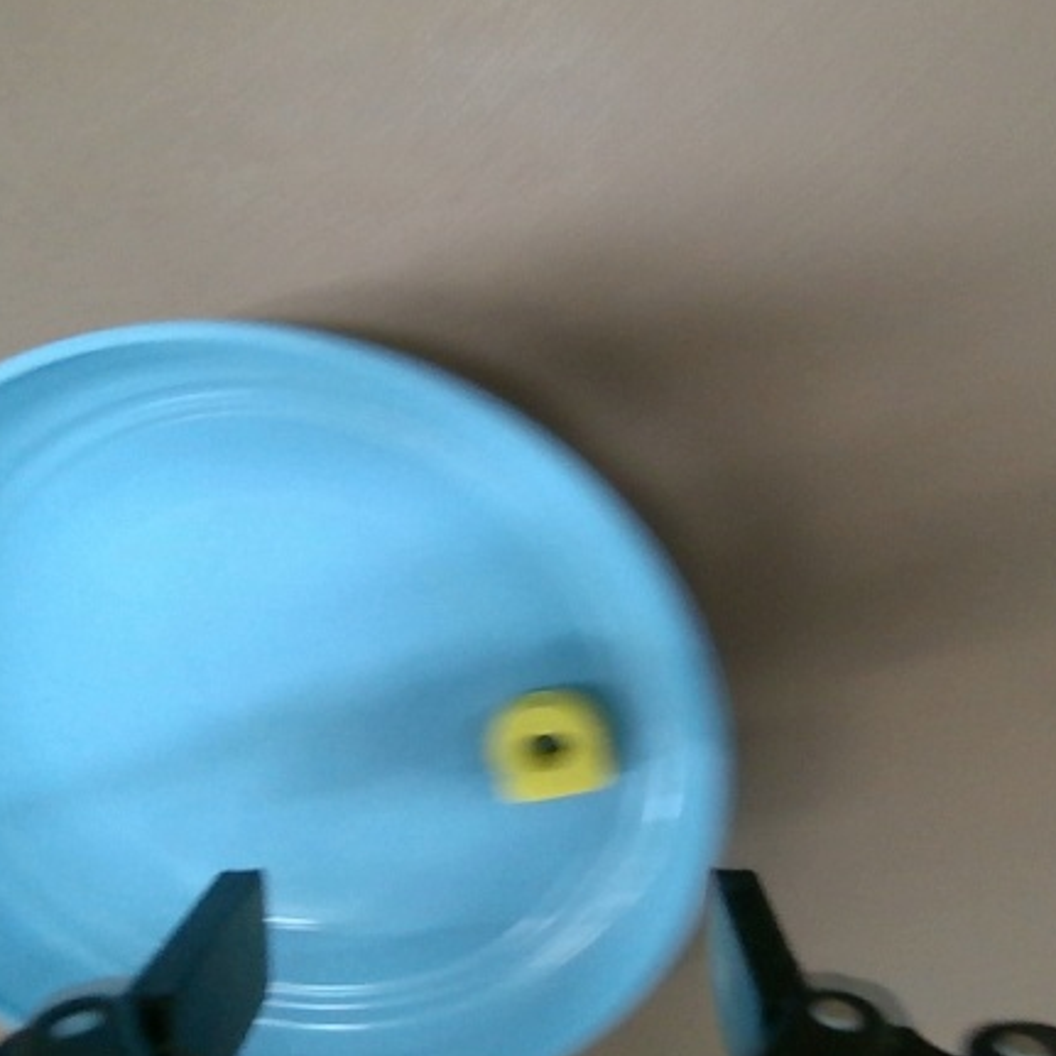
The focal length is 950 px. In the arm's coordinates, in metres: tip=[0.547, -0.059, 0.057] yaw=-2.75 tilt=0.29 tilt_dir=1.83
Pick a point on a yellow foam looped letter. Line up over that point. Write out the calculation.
Yellow foam looped letter: pixel (552, 748)
Where the gripper would land: (512, 730)
Offset right in the image ≈ 0.009 m
Offset up in the image ≈ -0.007 m
Image right, in the arm's axes = (cos(yaw), sin(yaw)) = (cos(-2.75), sin(-2.75)) = (-0.924, -0.382)
Image up, in the arm's axes = (-sin(yaw), cos(yaw)) = (0.382, -0.924)
Move = offset right × image right + offset up × image up = 0.009 × (-0.924, -0.382) + (-0.007) × (0.382, -0.924) = (-0.011, 0.003) m
New position = tip + move = (0.547, -0.059) + (-0.011, 0.003) = (0.536, -0.056) m
Distance to move = √((-0.011)² + 0.003²) = 0.011 m
Lined up before moving (within 0.02 m)? 0.011 < 0.02, so yes
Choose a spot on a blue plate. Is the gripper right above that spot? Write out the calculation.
Blue plate: pixel (50, 584)
Where the gripper would land: (512, 730)
Offset right in the image ≈ -0.105 m
Offset up in the image ≈ 0.033 m
Image right, in the arm's axes = (cos(yaw), sin(yaw)) = (cos(-2.75), sin(-2.75)) = (-0.924, -0.382)
Image up, in the arm's axes = (-sin(yaw), cos(yaw)) = (0.382, -0.924)
Move = offset right × image right + offset up × image up = -0.105 × (-0.924, -0.382) + 0.033 × (0.382, -0.924) = (0.110, 0.010) m
New position = tip + move = (0.547, -0.059) + (0.110, 0.010) = (0.657, -0.049) m
Distance to move = √(0.110² + 0.010²) = 0.110 m
Lined up (within 0.02 m)? 0.110 ≥ 0.02, so no
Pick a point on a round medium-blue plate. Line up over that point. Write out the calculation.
Round medium-blue plate: pixel (50, 635)
Where the gripper would land: (512, 730)
Offset right in the image ≈ -0.107 m
Offset up in the image ≈ 0.021 m
Image right, in the arm's axes = (cos(yaw), sin(yaw)) = (cos(-2.75), sin(-2.75)) = (-0.924, -0.382)
Image up, in the arm's axes = (-sin(yaw), cos(yaw)) = (0.382, -0.924)
Move = offset right × image right + offset up × image up = -0.107 × (-0.924, -0.382) + 0.021 × (0.382, -0.924) = (0.107, 0.021) m
New position = tip + move = (0.547, -0.059) + (0.107, 0.021) = (0.654, -0.038) m
Distance to move = √(0.107² + 0.021²) = 0.109 m
Lined up before moving (within 0.02 m)? 0.109 ≥ 0.02, so no
